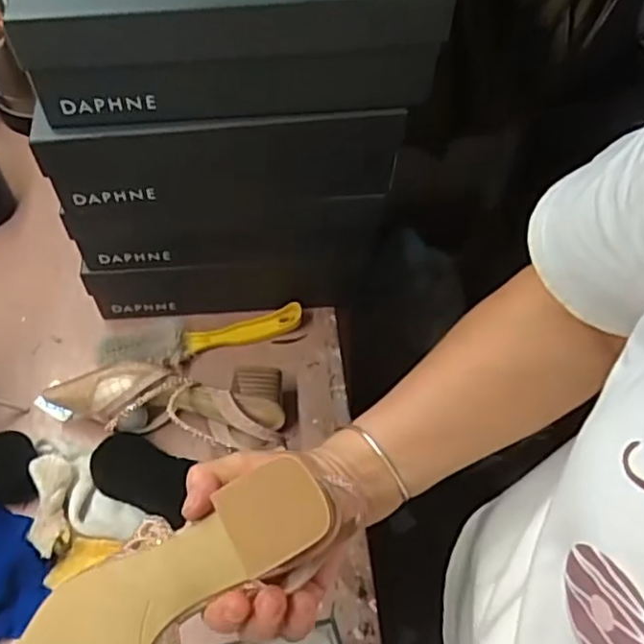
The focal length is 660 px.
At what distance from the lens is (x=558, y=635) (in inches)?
12.69

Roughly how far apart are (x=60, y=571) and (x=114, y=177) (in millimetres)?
364

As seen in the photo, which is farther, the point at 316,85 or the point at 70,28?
the point at 316,85

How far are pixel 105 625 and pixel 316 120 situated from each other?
384mm

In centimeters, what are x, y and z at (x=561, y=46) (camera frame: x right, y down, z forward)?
(31.0, -36.7, 94.2)

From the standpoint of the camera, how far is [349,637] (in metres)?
0.585

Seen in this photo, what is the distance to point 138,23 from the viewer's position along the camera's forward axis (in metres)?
0.431

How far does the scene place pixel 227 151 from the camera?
21.09 inches

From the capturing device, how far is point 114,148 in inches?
20.22

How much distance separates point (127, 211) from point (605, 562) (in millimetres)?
458

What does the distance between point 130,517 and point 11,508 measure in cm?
12.5

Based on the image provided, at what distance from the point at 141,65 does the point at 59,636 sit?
37.5 centimetres

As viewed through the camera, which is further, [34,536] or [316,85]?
[34,536]

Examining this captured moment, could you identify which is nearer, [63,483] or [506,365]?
[506,365]

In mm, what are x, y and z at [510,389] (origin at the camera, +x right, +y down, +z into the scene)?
(111, 41, 425)

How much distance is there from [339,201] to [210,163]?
12.9 centimetres

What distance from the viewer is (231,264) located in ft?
2.240

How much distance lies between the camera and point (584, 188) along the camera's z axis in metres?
0.358

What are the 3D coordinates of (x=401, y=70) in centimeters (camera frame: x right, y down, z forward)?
(5.3, -18.1, 49.2)

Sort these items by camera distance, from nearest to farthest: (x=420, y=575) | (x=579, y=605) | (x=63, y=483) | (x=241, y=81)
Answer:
(x=579, y=605) < (x=241, y=81) < (x=63, y=483) < (x=420, y=575)

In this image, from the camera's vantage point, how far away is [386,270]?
1264mm

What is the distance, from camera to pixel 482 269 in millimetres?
1279

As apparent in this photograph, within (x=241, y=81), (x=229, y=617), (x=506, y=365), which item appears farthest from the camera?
(x=241, y=81)
